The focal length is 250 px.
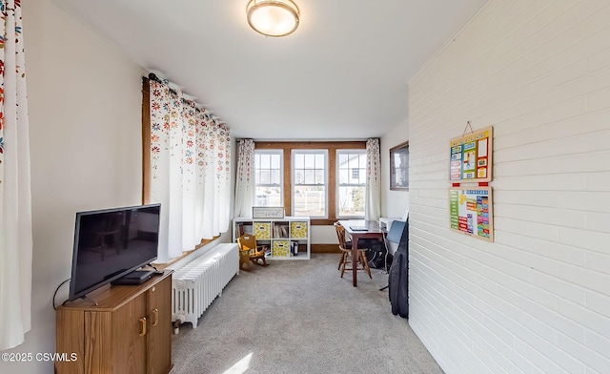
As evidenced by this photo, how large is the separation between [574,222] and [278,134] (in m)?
4.29

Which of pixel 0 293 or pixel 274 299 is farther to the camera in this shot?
pixel 274 299

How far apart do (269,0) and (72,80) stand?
1.31 metres

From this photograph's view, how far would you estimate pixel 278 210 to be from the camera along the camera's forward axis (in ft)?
16.4

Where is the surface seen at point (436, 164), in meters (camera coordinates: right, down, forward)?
(1.05, -0.18, 2.03)

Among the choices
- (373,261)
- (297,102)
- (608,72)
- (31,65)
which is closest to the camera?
(608,72)

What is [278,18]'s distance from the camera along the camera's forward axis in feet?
4.67

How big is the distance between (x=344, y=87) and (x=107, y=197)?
7.50ft

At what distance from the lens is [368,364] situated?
2010mm

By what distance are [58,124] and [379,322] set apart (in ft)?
10.0

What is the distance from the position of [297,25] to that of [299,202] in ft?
13.8

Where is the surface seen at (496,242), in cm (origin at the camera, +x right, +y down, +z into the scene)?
(106, 31, 140)

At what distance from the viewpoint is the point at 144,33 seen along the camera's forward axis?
1726mm

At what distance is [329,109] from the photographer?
3.33 metres

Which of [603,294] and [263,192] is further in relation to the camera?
[263,192]

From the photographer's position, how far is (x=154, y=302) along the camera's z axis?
1.76 m

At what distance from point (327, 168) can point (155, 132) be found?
3.66 metres

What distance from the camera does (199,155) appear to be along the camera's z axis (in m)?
3.25

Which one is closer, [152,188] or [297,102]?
[152,188]

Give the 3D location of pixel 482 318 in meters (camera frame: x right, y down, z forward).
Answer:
(1.05, 0.78, 1.50)

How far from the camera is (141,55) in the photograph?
6.65 feet

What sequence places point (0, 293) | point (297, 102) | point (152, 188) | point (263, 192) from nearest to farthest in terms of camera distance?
point (0, 293), point (152, 188), point (297, 102), point (263, 192)

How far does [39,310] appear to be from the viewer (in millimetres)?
1381
